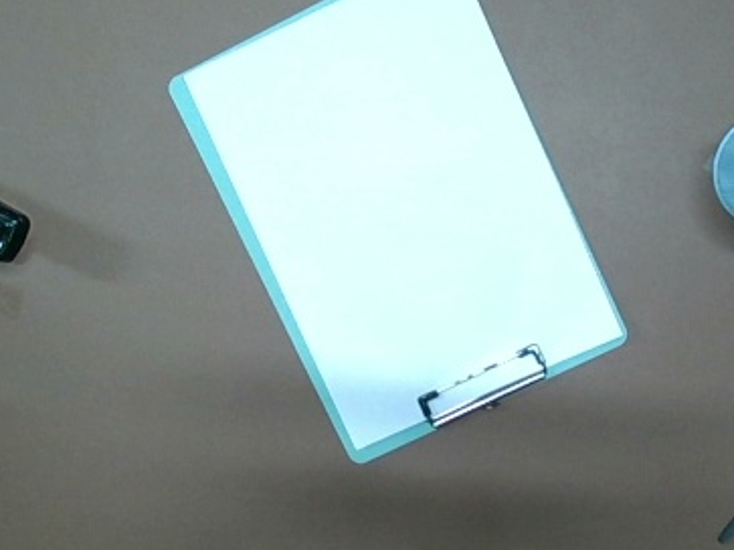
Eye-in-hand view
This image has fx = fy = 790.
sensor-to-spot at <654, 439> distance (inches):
21.7
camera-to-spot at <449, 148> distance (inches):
22.0
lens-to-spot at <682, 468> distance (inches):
21.6
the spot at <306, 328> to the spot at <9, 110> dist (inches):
10.6
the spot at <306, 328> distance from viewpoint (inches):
22.6
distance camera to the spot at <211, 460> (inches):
23.0
